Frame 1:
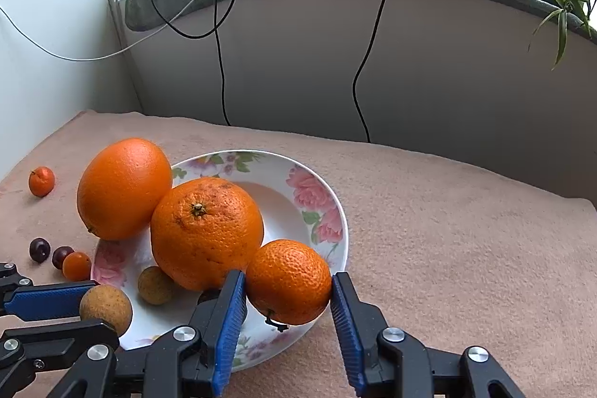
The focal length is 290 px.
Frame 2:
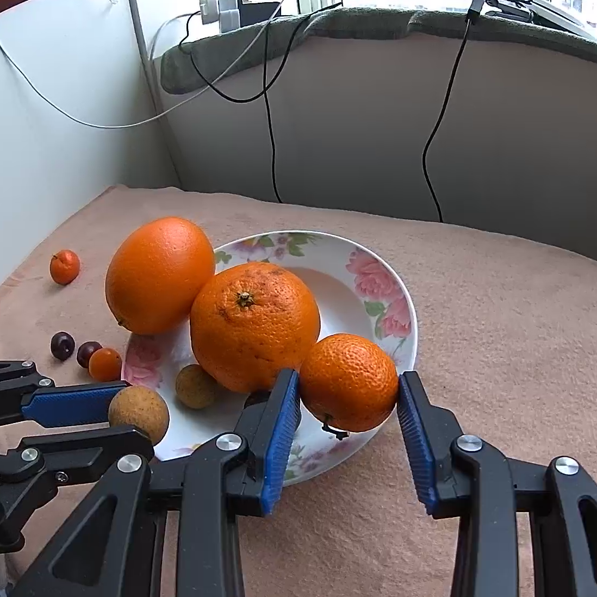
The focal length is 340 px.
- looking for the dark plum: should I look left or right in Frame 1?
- Left.
